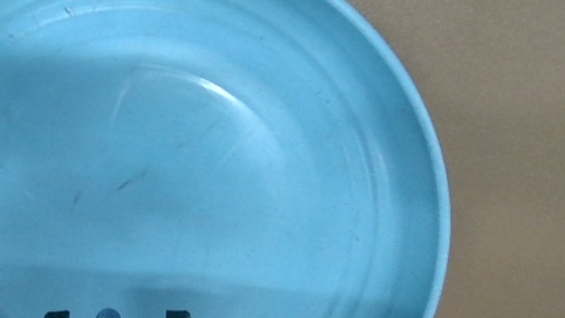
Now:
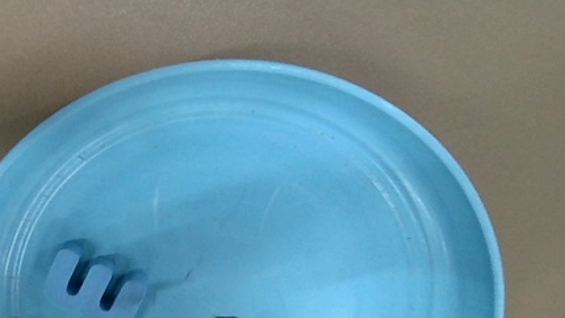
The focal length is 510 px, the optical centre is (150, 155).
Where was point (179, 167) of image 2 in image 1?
[161, 66]
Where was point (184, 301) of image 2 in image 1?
[108, 214]
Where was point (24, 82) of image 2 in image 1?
out of view
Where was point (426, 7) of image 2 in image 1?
[466, 8]
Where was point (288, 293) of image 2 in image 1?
[217, 248]
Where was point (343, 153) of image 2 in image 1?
[331, 119]
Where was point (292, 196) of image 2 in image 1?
[262, 145]
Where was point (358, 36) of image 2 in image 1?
[390, 8]
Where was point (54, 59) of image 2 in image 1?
out of view
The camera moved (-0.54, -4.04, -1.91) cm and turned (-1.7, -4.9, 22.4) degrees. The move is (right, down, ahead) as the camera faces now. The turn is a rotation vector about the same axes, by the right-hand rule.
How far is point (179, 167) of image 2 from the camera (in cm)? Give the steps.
In image 1: (161, 66)
Lens distortion: small
Without the rotation = (161, 66) rotated by (1.7, 4.9, -22.4) degrees = (166, 45)
Shift in y = 45 − 167 = -122 px
Pixels from centre = 45 − 155 = -110 px
Depth = (focal length × move down − pixels from centre × move ahead) / shift = (510 × (-4.04) − (-110) × (-1.91)) / (-122) = (-2060.4 − 210.1) / (-122) = -2270.5 / (-122) = 18.6 cm
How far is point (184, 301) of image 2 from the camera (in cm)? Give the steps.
In image 1: (108, 214)
Lens distortion: small
Without the rotation = (108, 214) rotated by (1.7, 4.9, -22.4) degrees = (173, 202)
Shift in y = 202 − 301 = -99 px
Pixels from centre = 202 − 155 = 47 px
Depth = (focal length × move down − pixels from centre × move ahead) / shift = (510 × (-4.04) − 47 × (-1.91)) / (-99) = (-2060.4 − (-89.77)) / (-99) = -1970.63 / (-99) = 19.9 cm
